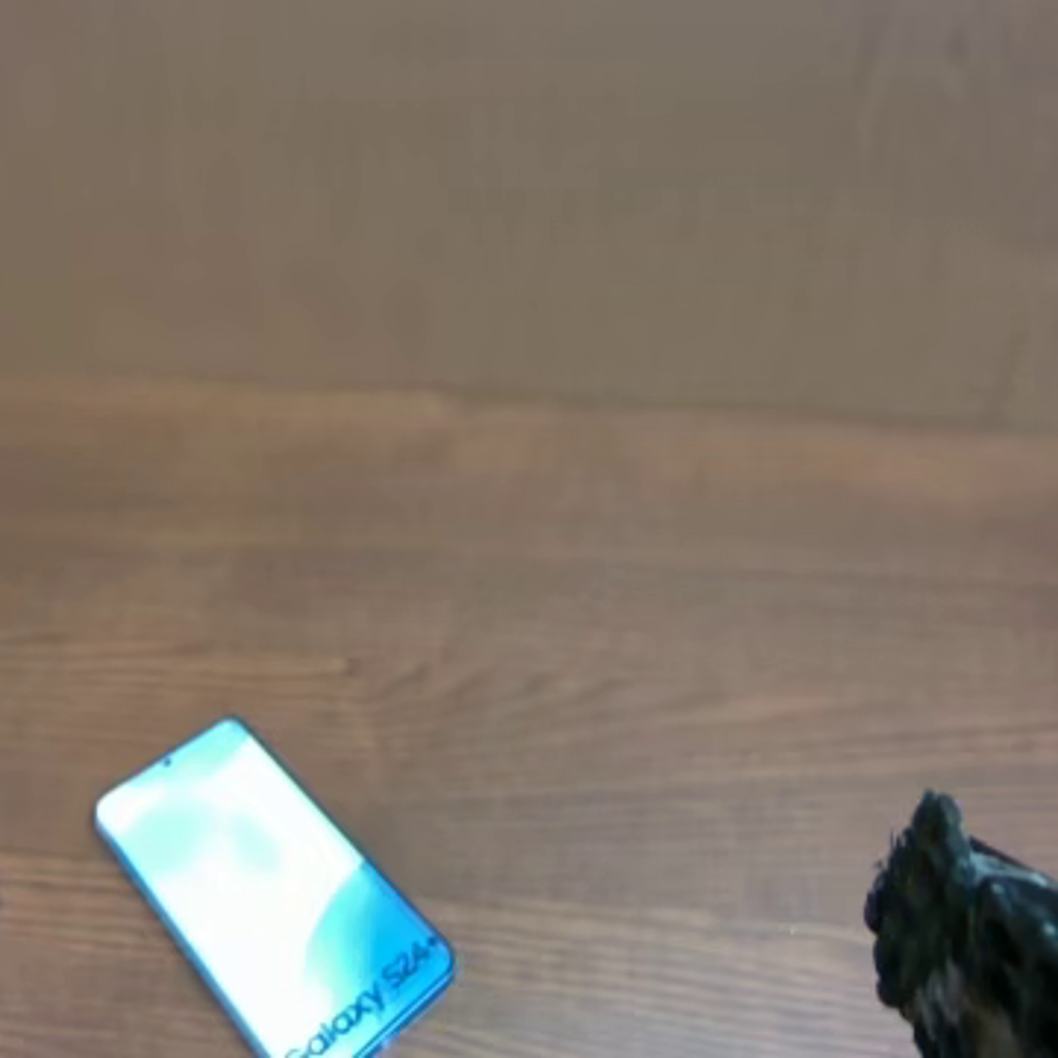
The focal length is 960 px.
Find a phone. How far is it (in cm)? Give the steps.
Pixel: (318, 956)
Edge pixels: (195, 964), (342, 833)
Apparent span = √((342 - 195)² + (964 - 833)²) = 197 px
Physical span ≈ 7.3 cm
Distance from the camera = focal length · physical span / apparent span = 960 · 7.3 / 197 = 35.6 cm
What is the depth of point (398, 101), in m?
0.552
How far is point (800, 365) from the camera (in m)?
0.634
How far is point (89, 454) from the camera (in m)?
0.610
